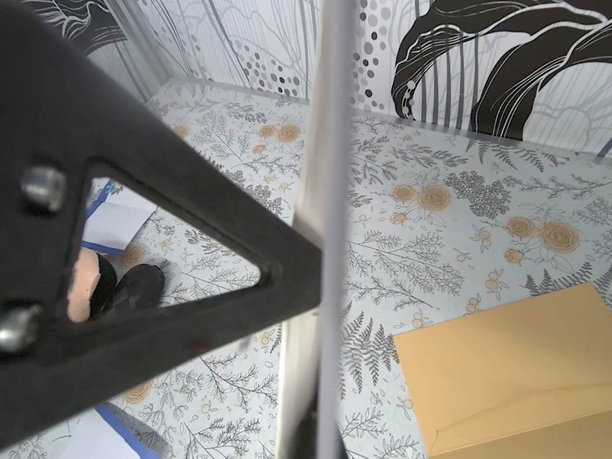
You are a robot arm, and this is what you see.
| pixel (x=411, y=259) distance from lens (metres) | 0.401 |
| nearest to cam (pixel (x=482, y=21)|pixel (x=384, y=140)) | pixel (x=482, y=21) |
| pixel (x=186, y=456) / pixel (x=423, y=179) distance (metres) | 0.427 |
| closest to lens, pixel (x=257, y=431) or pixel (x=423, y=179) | pixel (x=257, y=431) |
